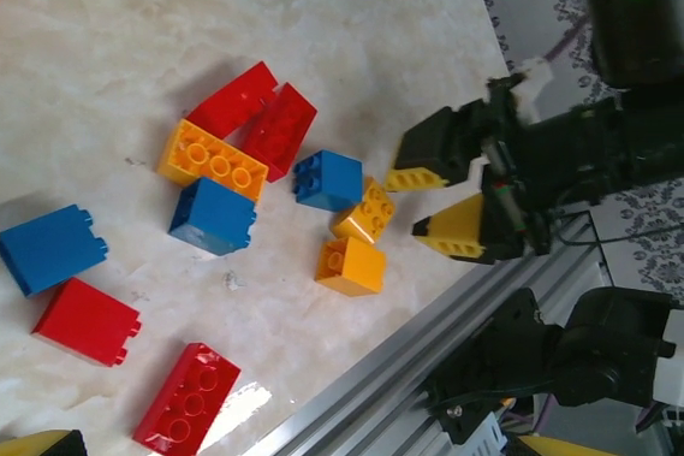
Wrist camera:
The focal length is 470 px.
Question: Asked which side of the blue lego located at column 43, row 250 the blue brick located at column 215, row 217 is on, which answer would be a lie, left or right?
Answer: Left.

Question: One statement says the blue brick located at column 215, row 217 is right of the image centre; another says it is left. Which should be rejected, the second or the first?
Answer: The first.

